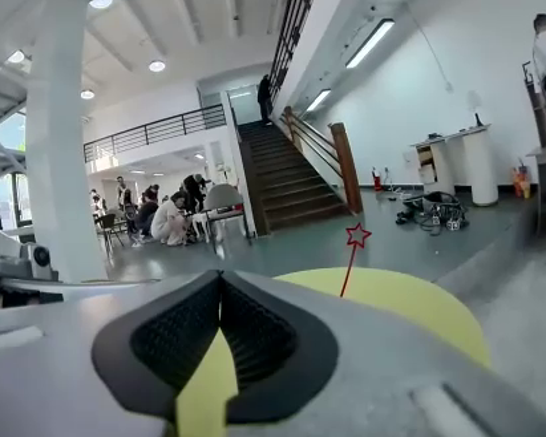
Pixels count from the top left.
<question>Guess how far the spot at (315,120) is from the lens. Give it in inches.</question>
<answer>207.7 in</answer>
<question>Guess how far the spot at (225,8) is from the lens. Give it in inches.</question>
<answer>151.0 in</answer>
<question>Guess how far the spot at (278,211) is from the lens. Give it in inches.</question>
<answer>118.1 in</answer>
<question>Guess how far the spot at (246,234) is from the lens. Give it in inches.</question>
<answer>103.0 in</answer>
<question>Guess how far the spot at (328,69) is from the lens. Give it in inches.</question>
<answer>126.4 in</answer>
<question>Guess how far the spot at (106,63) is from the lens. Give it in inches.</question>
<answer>148.8 in</answer>
